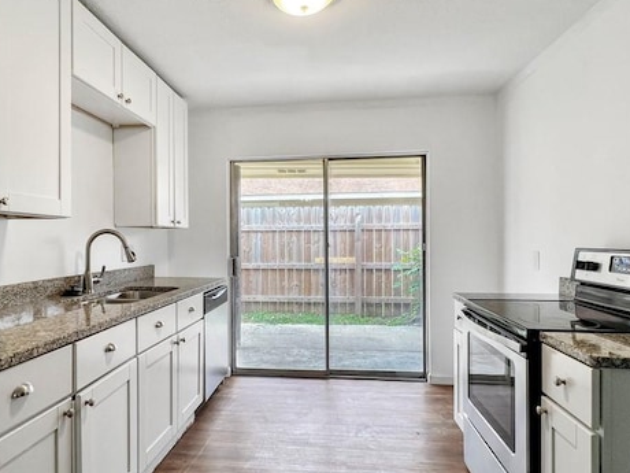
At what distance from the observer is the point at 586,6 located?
2.26m

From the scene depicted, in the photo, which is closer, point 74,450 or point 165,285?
point 74,450

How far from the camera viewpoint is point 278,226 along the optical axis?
377cm

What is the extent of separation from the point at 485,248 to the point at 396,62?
1.68 metres

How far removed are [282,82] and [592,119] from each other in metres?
1.97

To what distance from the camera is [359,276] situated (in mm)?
3729

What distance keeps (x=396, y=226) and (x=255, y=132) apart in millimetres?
1508

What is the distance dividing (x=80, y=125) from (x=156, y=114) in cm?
52

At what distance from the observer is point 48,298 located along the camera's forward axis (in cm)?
210

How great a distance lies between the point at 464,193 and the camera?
3.57 meters

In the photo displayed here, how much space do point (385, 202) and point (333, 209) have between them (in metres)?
0.46

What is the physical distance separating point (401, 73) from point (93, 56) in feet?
6.63

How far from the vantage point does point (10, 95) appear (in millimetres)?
1520

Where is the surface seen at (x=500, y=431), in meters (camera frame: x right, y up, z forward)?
(0.76, -0.81, 1.74)

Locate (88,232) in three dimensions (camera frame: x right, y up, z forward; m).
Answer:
(-1.44, 0.02, 2.51)

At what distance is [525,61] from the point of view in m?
2.93

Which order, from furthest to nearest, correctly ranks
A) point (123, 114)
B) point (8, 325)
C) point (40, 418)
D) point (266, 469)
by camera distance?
point (123, 114) → point (266, 469) → point (8, 325) → point (40, 418)

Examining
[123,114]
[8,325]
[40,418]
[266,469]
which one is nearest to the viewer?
[40,418]

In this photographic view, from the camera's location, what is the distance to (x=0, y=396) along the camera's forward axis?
1.03 m

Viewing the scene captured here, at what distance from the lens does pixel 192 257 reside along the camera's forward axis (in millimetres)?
3671

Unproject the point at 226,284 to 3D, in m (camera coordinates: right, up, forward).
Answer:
(-0.74, -0.40, 3.37)

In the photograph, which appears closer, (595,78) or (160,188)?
(595,78)

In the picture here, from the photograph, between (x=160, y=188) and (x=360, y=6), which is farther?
(x=160, y=188)
